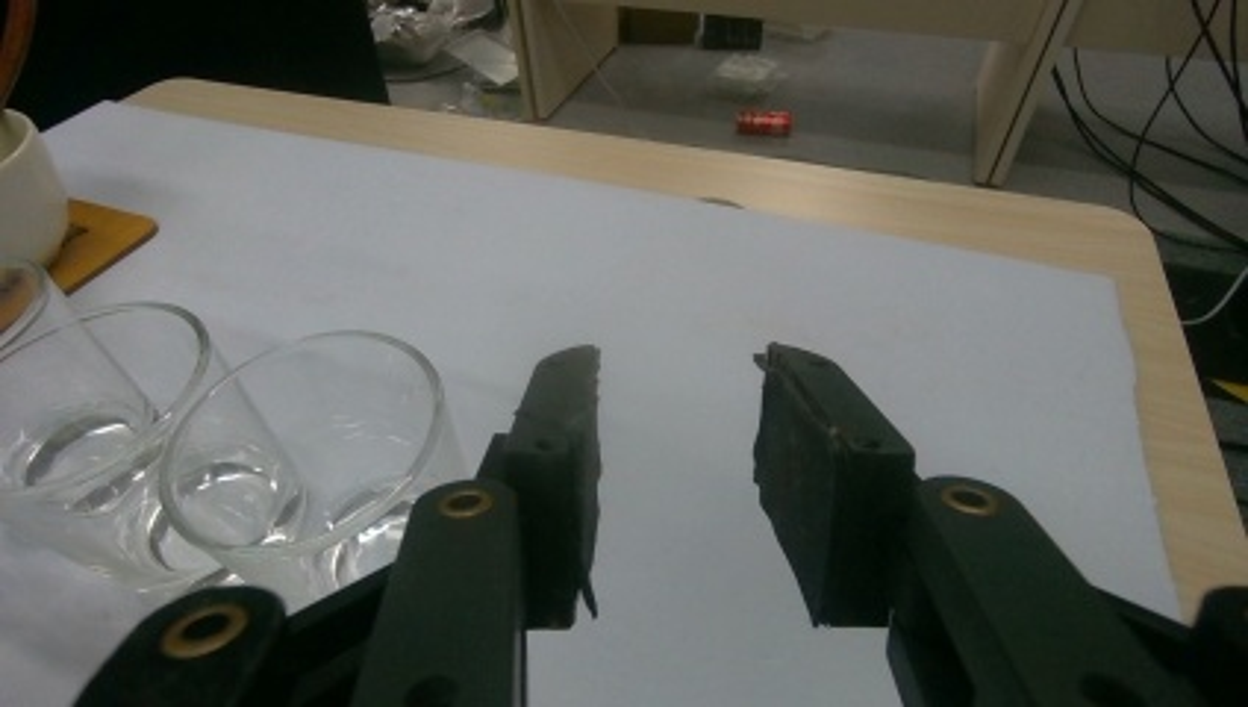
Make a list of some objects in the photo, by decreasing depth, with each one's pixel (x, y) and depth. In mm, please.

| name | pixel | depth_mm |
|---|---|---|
| clear plastic bag | [749, 78] | 1895 |
| red can | [749, 122] | 1730 |
| wooden coaster | [98, 237] | 377 |
| white paper sheet | [1013, 375] | 279 |
| clear glass cup | [89, 405] | 217 |
| clear glass cup | [30, 301] | 212 |
| clear glass cup | [301, 472] | 210 |

